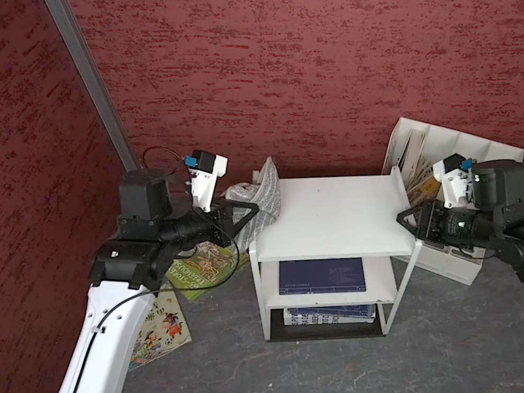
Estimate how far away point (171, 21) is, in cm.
85.6
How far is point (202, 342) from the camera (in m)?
0.926
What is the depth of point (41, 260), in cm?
79.3
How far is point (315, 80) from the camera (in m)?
0.959
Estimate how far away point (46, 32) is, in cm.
80.4
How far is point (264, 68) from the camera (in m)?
0.944
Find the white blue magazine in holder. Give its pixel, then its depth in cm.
(407, 137), 103.8 cm
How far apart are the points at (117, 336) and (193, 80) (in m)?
0.730
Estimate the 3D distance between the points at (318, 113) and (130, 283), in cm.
73.2
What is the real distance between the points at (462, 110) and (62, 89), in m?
0.982
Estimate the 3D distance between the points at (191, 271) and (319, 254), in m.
0.494
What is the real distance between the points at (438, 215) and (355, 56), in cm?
51.0
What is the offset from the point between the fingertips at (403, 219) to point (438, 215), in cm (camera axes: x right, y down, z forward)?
3.2, -0.3, -10.0
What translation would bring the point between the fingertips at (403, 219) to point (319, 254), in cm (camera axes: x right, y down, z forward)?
-15.3, 6.2, -4.0
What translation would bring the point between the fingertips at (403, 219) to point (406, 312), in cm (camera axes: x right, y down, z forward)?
7.4, 22.9, 28.0
